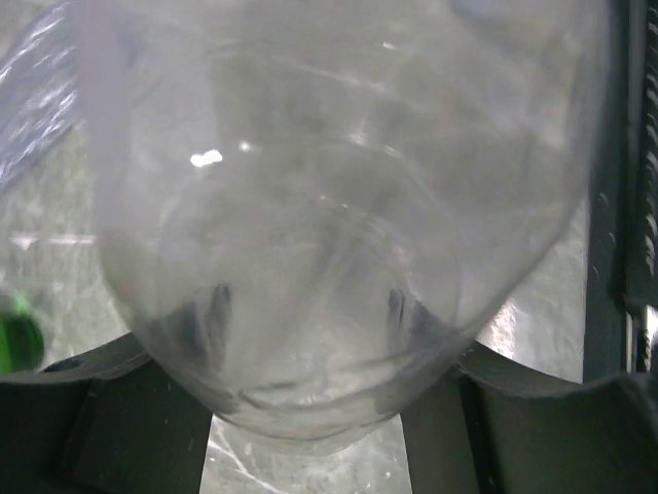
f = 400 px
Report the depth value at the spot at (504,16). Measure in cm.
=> 26.6 cm
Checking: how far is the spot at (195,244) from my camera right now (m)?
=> 0.308 m
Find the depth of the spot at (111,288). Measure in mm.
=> 313 mm
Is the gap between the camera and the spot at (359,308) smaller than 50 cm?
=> yes
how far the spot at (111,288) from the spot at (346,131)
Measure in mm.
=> 218 mm
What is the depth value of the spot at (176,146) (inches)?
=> 12.1 in
